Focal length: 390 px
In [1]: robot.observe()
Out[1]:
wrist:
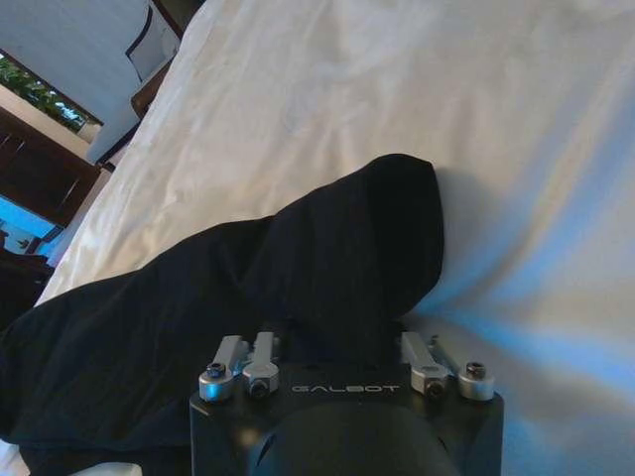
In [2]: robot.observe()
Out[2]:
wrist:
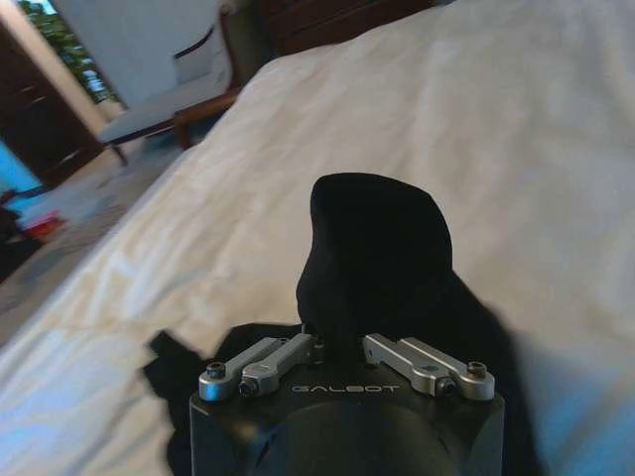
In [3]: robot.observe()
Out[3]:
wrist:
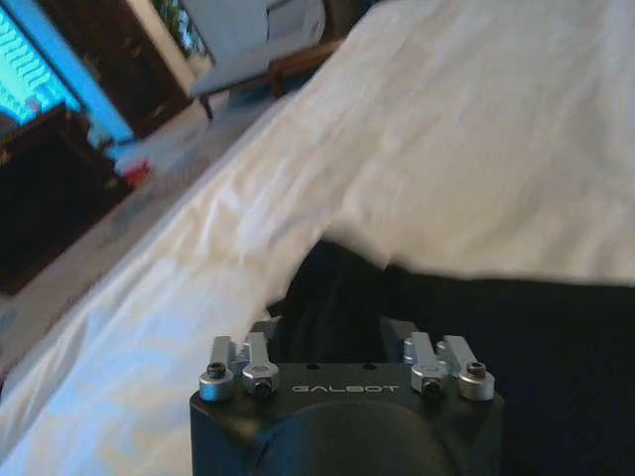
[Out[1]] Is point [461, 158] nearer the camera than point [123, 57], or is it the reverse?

Point [461, 158].

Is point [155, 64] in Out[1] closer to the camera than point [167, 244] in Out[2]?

No.

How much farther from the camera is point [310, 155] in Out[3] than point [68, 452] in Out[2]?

22.1 cm.

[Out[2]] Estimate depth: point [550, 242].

38.5 cm.

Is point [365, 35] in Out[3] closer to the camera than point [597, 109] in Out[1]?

No.

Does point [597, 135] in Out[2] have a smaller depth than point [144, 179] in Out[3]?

Yes.

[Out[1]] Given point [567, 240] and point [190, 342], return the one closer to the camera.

Point [567, 240].

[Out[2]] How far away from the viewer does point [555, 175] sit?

44.5 cm.

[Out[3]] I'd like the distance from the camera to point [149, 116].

450.1 cm.

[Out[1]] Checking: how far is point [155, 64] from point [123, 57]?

40.4 cm.

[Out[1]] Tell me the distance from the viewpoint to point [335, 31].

43.6 cm.

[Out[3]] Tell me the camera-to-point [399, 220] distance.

44.8 cm.

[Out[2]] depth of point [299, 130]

85.0 cm.

